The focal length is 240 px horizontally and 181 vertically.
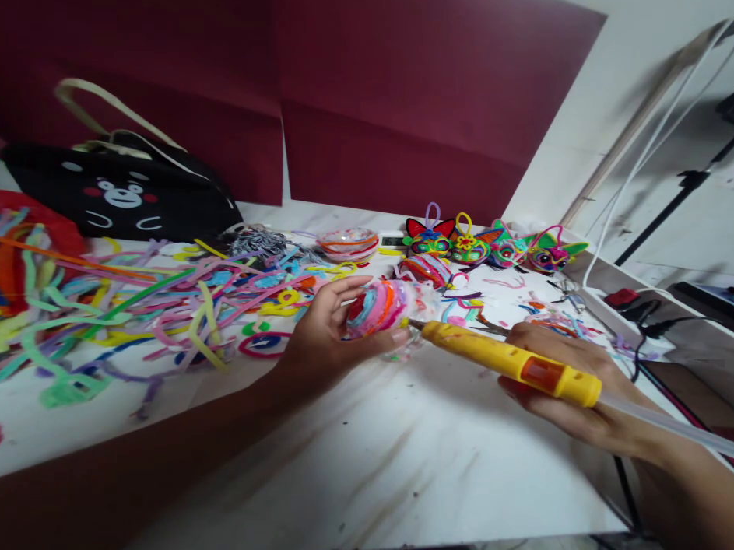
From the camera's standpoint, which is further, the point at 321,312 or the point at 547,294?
the point at 547,294

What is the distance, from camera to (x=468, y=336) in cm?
14.0

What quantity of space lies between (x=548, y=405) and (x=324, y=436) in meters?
0.190

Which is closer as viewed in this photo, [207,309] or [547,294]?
[207,309]

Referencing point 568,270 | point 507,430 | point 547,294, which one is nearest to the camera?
point 507,430

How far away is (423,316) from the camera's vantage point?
192mm

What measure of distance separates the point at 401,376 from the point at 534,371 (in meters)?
0.179

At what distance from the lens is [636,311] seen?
0.308 m

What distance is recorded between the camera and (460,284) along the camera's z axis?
0.423 m

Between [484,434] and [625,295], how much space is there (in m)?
0.387

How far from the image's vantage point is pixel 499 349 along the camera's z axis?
0.124m

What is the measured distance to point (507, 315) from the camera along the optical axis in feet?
1.178

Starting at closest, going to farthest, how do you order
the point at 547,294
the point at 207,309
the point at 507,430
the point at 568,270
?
the point at 507,430 < the point at 207,309 < the point at 547,294 < the point at 568,270

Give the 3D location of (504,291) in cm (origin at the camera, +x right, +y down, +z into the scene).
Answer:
(26.7, 4.1, 42.6)

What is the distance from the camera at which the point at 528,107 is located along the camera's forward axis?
422mm

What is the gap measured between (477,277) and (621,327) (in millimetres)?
267

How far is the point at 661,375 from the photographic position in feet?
0.792

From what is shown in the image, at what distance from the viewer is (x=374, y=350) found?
0.173 meters

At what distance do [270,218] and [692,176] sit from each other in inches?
36.67

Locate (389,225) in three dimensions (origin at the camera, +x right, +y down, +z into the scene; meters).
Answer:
(0.057, -0.153, 0.578)

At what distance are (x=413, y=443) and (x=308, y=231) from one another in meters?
0.565

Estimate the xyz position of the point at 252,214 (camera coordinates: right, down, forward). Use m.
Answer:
(-0.247, -0.180, 0.634)
